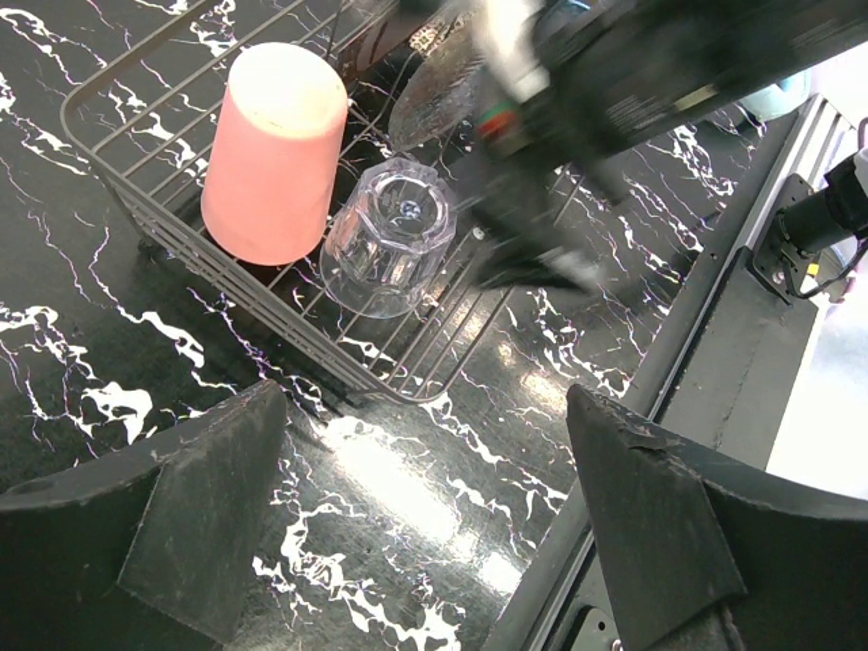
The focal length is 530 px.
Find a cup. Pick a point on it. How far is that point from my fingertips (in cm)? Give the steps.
Where the fingertips would meet: at (429, 399), depth ≈ 14.9 cm
Cup: at (273, 151), depth ≈ 28.1 cm
Ahead = object depth - fingertip depth = 28.1 - 14.9 = 13.2 cm
Right of the fingertips ≈ -8.5 cm
Down from the fingertips ≈ -11.5 cm
Total distance = √(ahead² + right² + down²) = √(13.2² + (-8.5)² + (-11.5)²) = 19.5 cm
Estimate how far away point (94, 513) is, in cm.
6.6
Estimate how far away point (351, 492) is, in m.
0.367
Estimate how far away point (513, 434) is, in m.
0.426
